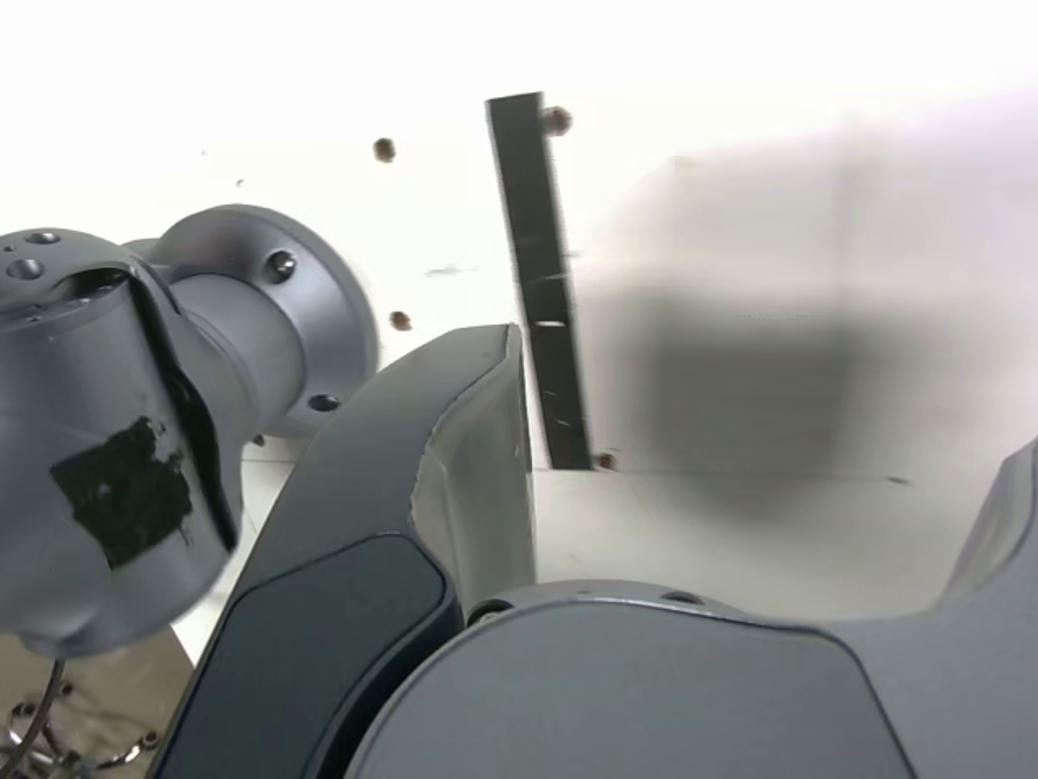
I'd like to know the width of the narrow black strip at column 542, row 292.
approximately 1.8 centimetres

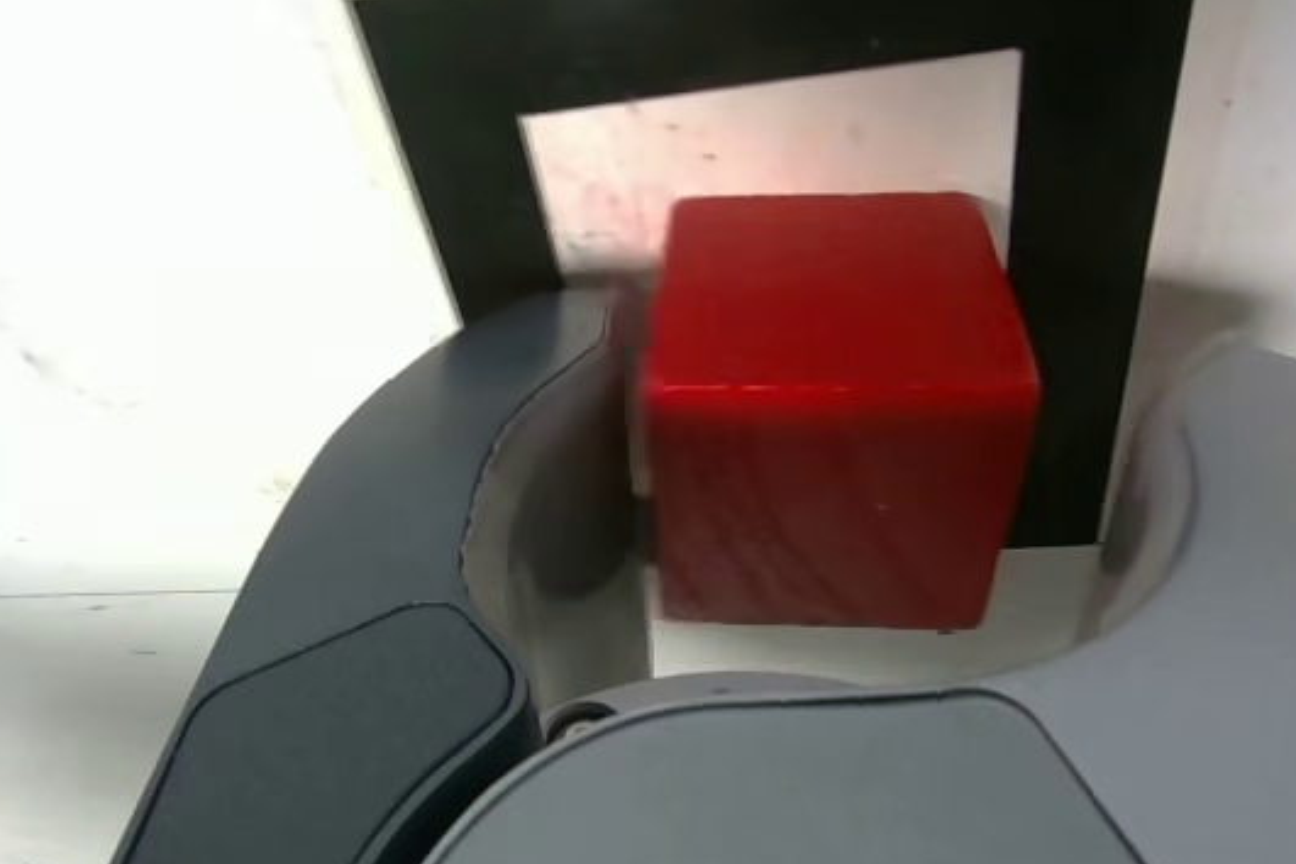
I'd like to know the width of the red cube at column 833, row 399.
approximately 3.9 centimetres

